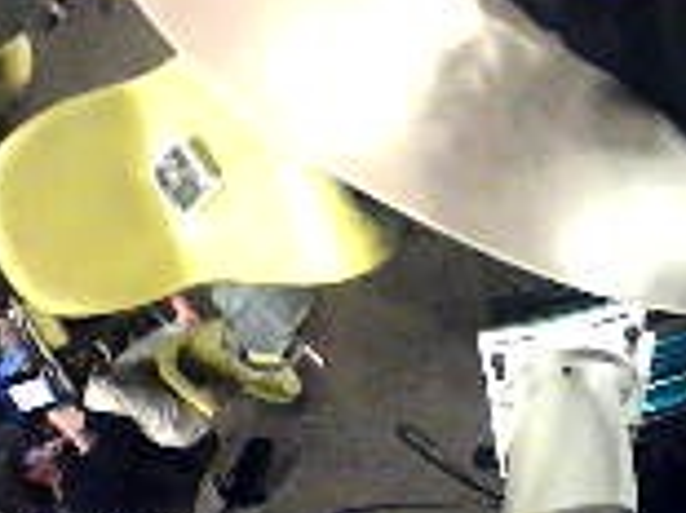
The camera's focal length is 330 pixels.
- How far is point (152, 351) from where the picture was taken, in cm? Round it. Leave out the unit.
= 116
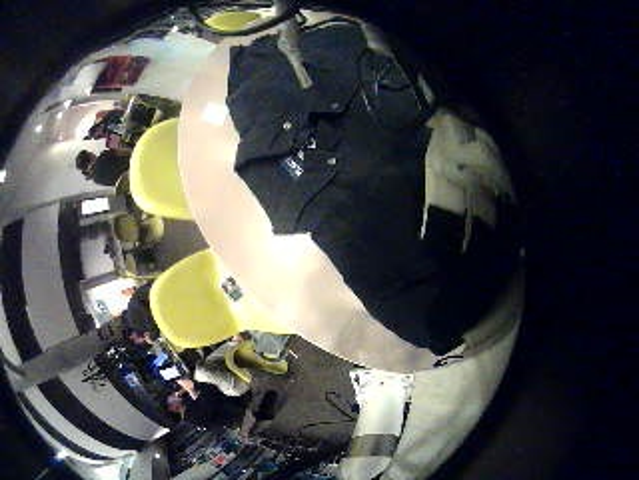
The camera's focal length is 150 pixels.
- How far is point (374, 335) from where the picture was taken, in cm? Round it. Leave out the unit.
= 15
